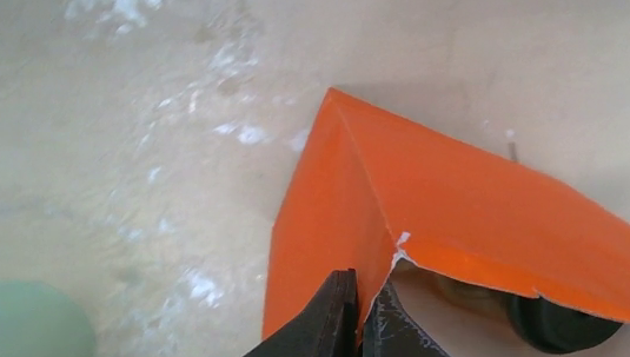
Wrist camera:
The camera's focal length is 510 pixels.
What is the distance between the camera and pixel (70, 125)? No need to be exact. Answer in a sentence.
Answer:
It's about 37 cm away.
In this picture, how far from the camera is pixel (207, 143)? No need to be exact. Tell me briefly.
Answer:
37 cm from the camera.
Depth estimate for pixel (117, 157), please. No need to be exact. Tell me briefly.
Answer:
38 cm.
How far off is pixel (86, 219) from whoever took this picture? No need to be exact. Tell me briefly.
Answer:
38 cm, roughly.
Give an estimate of the distance between pixel (409, 283) and pixel (70, 125). No need to be exact. Tell me briefly.
Answer:
Looks like 26 cm.
Estimate depth: pixel (409, 283). No need to be exact. Answer in a sentence.
Answer:
It's roughly 38 cm from the lens.
How far is pixel (131, 2) from me, looking through this camera? No need to be exact. Tell me briefly.
Answer:
About 35 cm from the camera.
Tell me the distance from the viewpoint to pixel (503, 64). No need to be exact. Answer in a sentence.
Answer:
It's 36 cm away.
